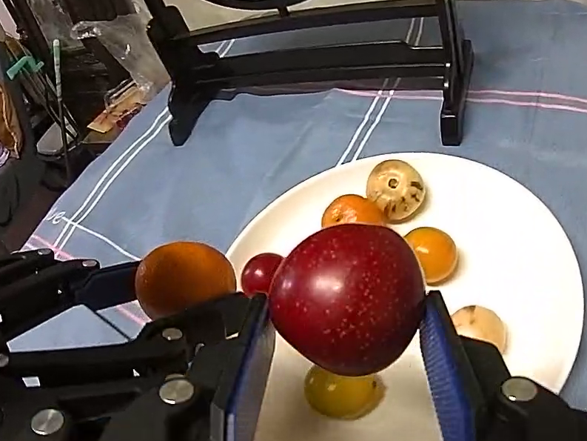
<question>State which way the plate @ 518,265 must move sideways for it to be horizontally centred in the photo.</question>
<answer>left</answer>
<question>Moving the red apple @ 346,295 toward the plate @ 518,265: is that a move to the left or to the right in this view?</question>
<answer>right</answer>
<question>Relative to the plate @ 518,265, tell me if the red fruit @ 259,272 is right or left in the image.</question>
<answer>left</answer>
